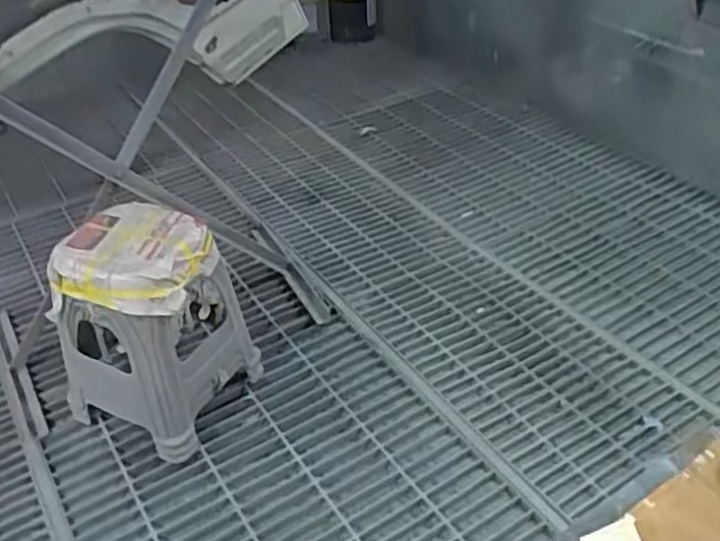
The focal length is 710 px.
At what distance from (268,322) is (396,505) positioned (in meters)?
0.734

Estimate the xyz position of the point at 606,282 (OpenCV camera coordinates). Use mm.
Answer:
(781, 37, 2262)

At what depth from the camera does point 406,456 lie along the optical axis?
70.63 inches

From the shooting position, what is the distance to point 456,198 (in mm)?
2767

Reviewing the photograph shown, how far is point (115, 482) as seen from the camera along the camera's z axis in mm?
1739

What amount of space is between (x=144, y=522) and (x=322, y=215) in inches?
53.79

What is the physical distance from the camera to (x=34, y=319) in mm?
2217

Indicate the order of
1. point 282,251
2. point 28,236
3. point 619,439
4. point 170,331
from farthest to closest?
point 28,236, point 282,251, point 619,439, point 170,331

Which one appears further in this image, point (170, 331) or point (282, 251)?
point (282, 251)

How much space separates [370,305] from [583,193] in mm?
1017

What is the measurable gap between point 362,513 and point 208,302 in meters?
0.618

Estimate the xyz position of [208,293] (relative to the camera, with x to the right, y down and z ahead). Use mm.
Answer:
(-361, 55, 1706)

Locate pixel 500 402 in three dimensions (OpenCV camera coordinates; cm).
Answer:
(37.5, 35.0, 190.1)

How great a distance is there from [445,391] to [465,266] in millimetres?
585

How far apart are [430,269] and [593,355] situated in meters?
0.609

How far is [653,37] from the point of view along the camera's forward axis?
2.569 m

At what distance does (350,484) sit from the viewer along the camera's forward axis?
1.739 metres

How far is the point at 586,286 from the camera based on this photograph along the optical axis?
227.3 centimetres

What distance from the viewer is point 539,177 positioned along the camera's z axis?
2877mm

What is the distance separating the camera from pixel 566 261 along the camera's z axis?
2.388 meters

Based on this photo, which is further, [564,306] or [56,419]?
[564,306]

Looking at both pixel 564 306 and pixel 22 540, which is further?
pixel 564 306

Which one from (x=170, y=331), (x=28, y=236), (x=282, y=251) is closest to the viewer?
(x=170, y=331)
